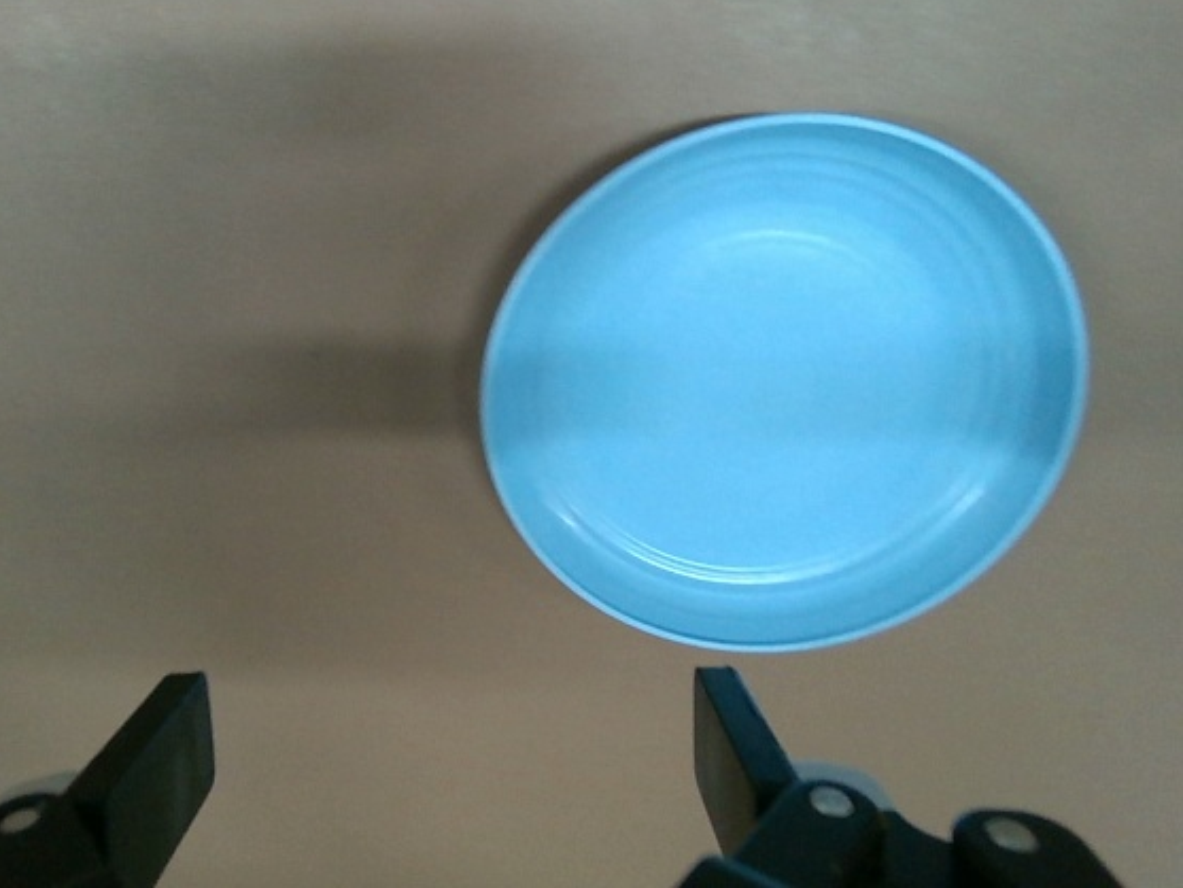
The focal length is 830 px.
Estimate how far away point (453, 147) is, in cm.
27.7
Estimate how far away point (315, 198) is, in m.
0.29
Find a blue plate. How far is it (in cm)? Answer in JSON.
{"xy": [784, 394], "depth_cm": 29.4}
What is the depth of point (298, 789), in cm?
39.6
